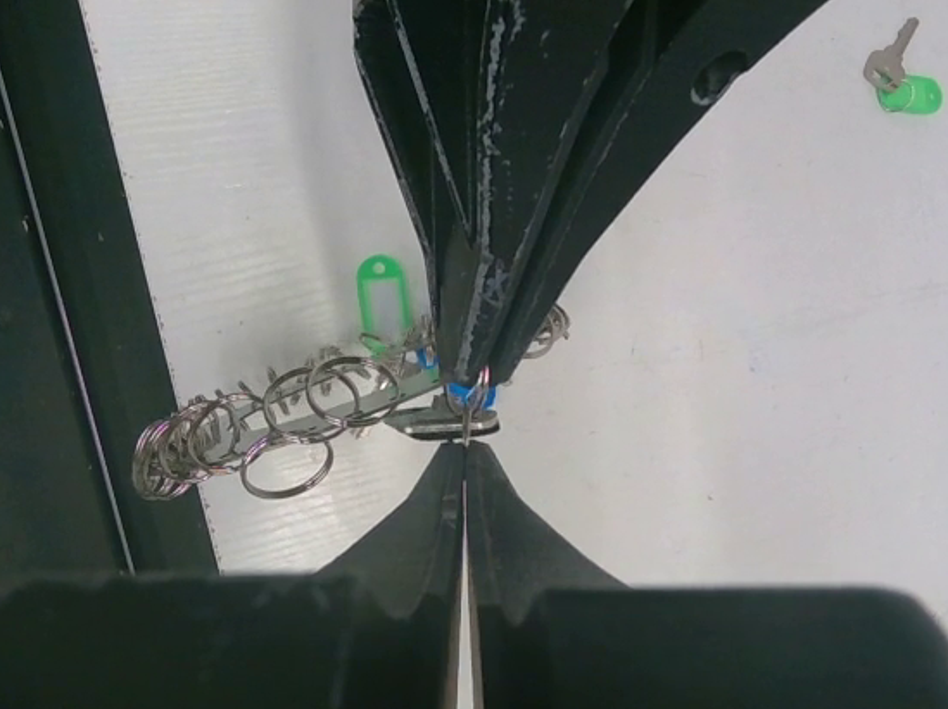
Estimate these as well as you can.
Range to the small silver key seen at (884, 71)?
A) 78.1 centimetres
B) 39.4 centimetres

B

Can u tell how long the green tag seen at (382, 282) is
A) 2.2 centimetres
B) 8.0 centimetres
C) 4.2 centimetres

C

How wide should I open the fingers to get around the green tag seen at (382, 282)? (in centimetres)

2.3 centimetres.

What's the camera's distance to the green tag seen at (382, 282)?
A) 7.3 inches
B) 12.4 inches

B

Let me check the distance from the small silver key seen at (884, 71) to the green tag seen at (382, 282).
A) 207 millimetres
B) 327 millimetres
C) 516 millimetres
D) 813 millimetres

B

